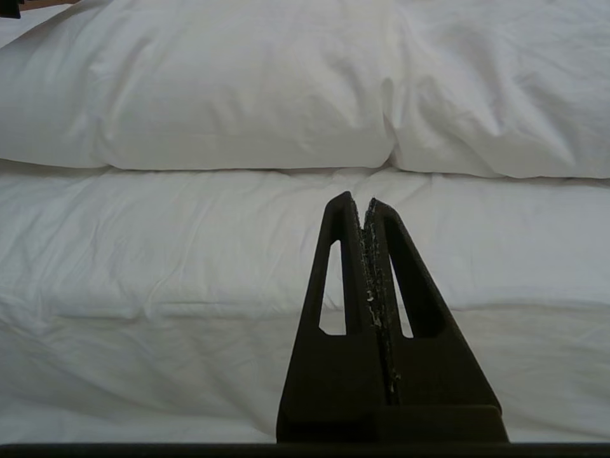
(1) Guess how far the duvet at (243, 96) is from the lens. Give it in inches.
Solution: Roughly 15.4in.
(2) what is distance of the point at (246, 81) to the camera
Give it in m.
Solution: Roughly 0.387m.
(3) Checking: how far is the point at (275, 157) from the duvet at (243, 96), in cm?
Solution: Roughly 6.8cm.
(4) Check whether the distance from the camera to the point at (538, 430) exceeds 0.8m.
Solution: No.
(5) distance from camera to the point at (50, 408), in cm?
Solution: Roughly 49.2cm.
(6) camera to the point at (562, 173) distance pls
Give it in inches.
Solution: Roughly 15.1in.
